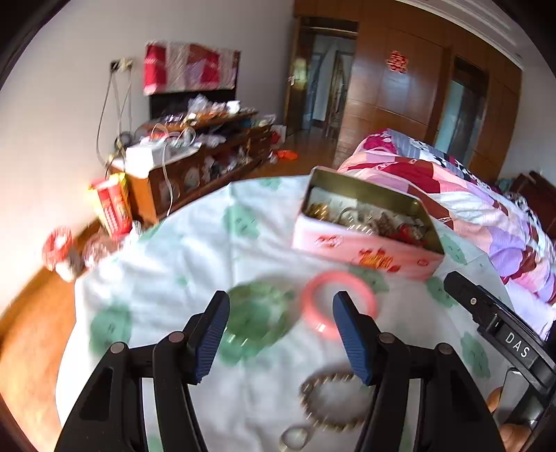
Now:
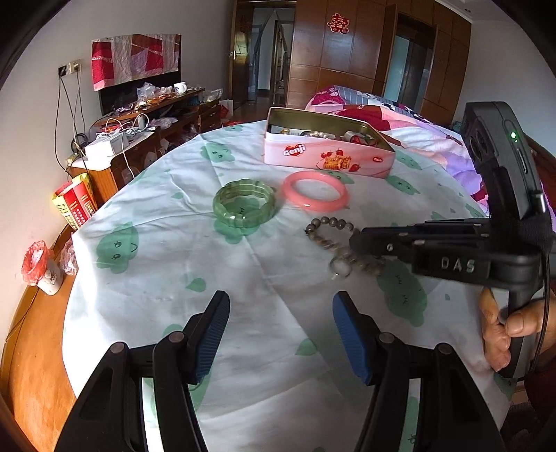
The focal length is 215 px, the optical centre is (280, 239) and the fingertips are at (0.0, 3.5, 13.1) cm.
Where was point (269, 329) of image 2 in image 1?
out of view
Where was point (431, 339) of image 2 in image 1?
out of view
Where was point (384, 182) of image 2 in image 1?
[424, 288]
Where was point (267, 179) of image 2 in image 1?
[287, 278]
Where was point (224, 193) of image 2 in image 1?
[232, 297]
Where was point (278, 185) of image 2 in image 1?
[298, 289]
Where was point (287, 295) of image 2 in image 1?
[267, 441]
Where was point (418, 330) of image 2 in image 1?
out of view
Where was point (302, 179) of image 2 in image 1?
[329, 284]
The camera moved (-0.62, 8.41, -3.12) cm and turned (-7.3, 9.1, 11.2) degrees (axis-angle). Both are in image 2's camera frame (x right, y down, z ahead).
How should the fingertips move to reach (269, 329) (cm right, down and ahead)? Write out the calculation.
In image 1: out of view, so can't triangulate
Depth by eye ≈ 12.3 cm
Right of the camera ≈ -0.6 cm
Down from the camera ≈ 5.5 cm
From the fingertips = (right, down, depth) − fingertips = (-0.6, 5.5, 12.3) − (0.0, 3.5, 13.1) = (-0.6, 2.0, -0.8) cm
Would the fingertips close on that exact spot? maybe
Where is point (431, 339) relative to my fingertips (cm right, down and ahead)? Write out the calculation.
In image 1: out of view, so can't triangulate
Depth by eye ≈ 12.0 cm
Right of the camera ≈ 11.5 cm
Down from the camera ≈ 7.6 cm
From the fingertips = (right, down, depth) − fingertips = (11.5, 7.6, 12.0) − (0.0, 3.5, 13.1) = (11.5, 4.1, -1.1) cm
Would the fingertips close on that exact spot? no
